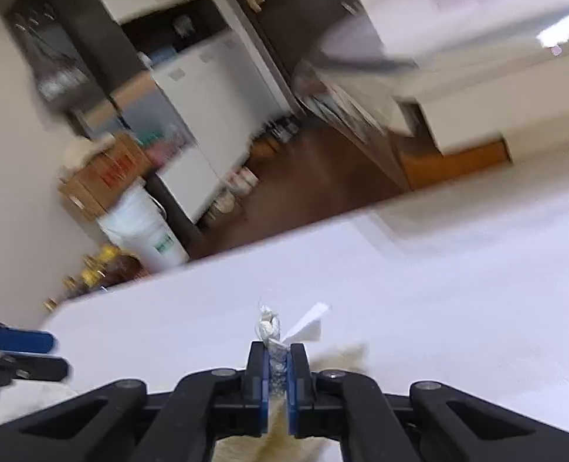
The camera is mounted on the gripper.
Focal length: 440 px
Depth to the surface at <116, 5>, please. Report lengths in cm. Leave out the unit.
215.1
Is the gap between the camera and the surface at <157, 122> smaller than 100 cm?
No.
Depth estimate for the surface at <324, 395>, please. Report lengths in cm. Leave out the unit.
9.5
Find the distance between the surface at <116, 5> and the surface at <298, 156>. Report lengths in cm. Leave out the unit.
146.0
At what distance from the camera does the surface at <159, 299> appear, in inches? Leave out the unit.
14.9
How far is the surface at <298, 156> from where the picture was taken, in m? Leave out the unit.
2.722
